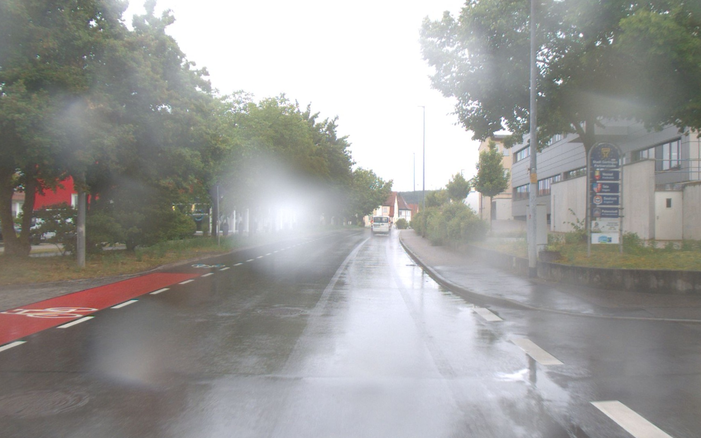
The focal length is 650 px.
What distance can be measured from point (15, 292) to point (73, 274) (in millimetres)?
2729

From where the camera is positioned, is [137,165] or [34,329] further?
[137,165]

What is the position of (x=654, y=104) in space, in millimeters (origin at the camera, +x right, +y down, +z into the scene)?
(6637, -2385, 14068)

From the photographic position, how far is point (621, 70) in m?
16.8

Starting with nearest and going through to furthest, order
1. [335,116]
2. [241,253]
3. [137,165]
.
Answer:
[137,165] → [241,253] → [335,116]

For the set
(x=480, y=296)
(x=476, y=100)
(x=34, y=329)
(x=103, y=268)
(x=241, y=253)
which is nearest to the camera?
(x=34, y=329)

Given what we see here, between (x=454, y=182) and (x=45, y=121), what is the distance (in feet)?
156

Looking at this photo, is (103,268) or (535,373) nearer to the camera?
(535,373)

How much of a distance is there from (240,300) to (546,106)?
968 cm

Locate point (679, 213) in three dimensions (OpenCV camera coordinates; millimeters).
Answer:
(14869, -223, 29146)

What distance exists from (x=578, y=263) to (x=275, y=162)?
757 inches

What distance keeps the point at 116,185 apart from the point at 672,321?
60.8 feet

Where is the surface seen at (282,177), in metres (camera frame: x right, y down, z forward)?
(-3.66, -2.14, 35.51)

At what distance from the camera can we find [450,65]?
17438 mm

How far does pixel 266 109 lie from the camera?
1305 inches

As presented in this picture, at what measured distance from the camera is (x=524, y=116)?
60.1ft

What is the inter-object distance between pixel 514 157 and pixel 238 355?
75.6 m

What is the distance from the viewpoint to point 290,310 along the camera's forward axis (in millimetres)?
10914

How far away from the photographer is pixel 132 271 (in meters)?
17.0

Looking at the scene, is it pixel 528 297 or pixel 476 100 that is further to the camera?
pixel 476 100

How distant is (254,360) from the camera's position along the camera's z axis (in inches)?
279

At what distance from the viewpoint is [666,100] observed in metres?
13.7

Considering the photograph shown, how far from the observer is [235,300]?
12.1 m
